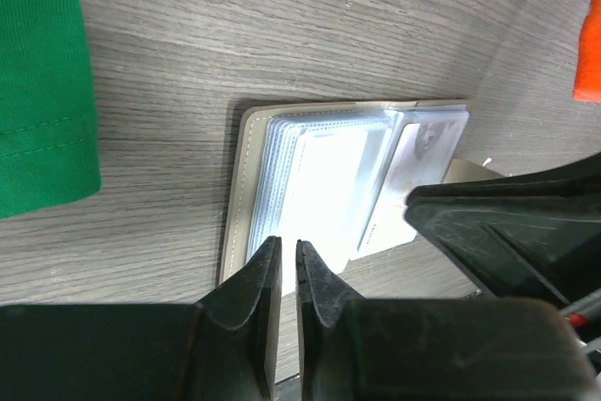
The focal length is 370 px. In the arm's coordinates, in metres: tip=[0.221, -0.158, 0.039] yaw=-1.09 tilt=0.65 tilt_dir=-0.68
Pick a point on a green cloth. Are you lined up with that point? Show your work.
Green cloth: pixel (14, 105)
Going straight down, the gripper lands at: (267, 224)
Gap right in the image ≈ -0.069 m
Gap up in the image ≈ 0.070 m
Image right, in the arm's axes = (cos(yaw), sin(yaw)) = (cos(-1.09), sin(-1.09)) = (0.462, -0.887)
Image up, in the arm's axes = (-sin(yaw), cos(yaw)) = (0.887, 0.462)
Move = gap right × image right + gap up × image up = -0.069 × (0.462, -0.887) + 0.070 × (0.887, 0.462) = (0.030, 0.094) m
Target = tip + move = (0.221, -0.158) + (0.030, 0.094) = (0.251, -0.064) m
Distance to move = √(0.030² + 0.094²) = 0.099 m
Lined up (within 0.02 m)? 0.099 ≥ 0.02, so no
